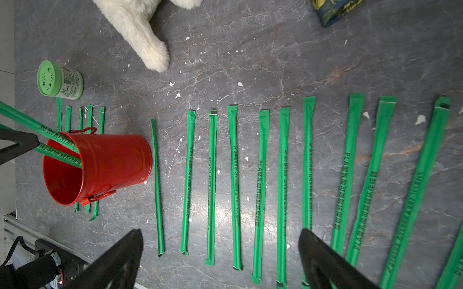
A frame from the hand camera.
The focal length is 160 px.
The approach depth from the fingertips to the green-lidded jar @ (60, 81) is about 28.4 cm.
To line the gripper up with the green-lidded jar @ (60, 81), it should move 33.5 cm to the left and 4.8 cm up.
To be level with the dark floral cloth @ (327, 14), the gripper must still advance 17.1 cm.
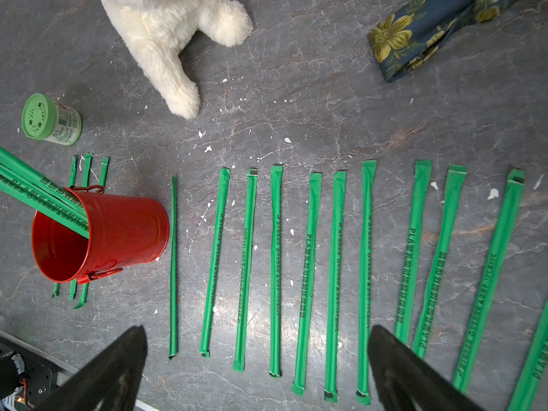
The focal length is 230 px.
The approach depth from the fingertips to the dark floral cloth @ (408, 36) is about 20.9 cm.
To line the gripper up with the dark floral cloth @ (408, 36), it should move 14.3 cm to the right and 12.6 cm up.
